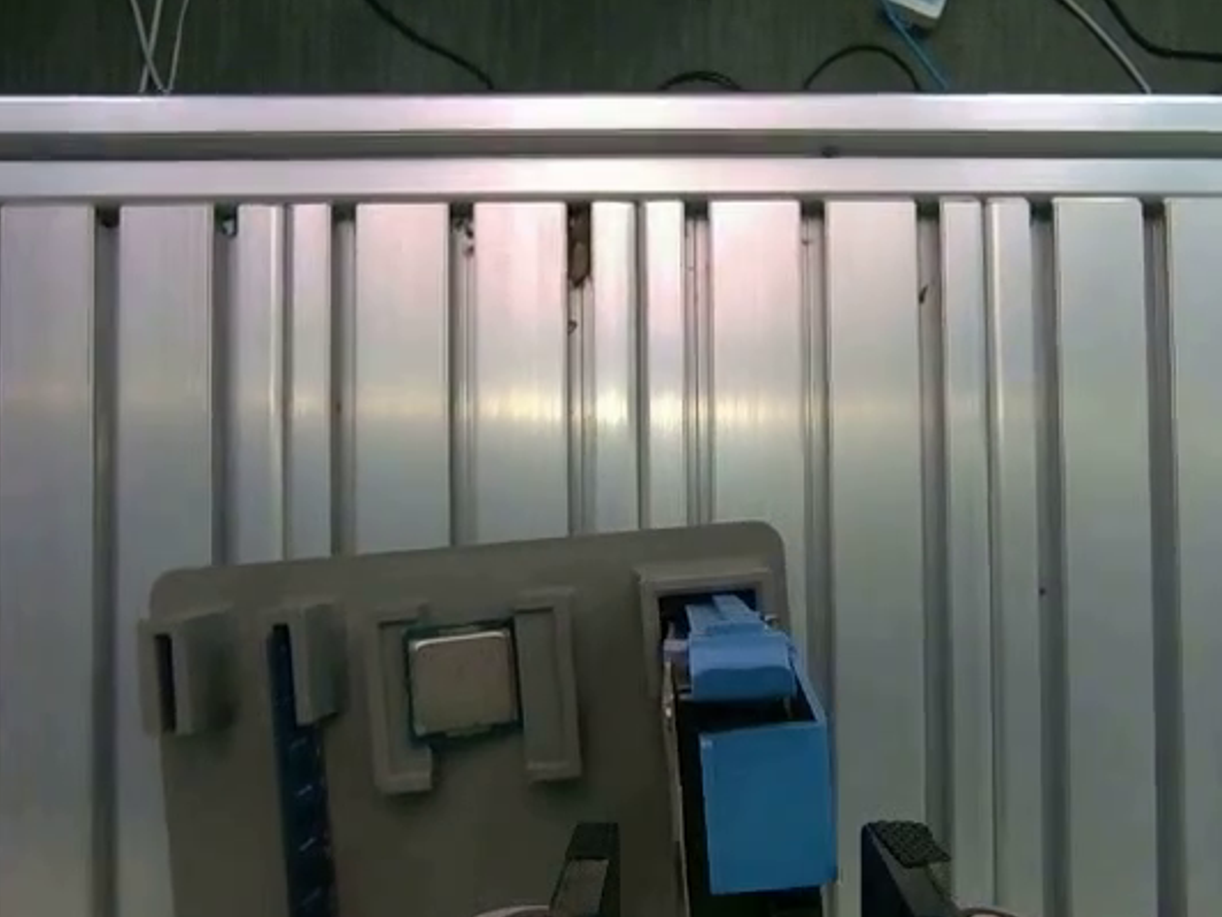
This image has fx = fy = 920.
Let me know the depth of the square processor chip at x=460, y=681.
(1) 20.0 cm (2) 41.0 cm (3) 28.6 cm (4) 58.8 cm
(3)
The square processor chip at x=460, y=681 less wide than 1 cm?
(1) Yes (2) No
(2)
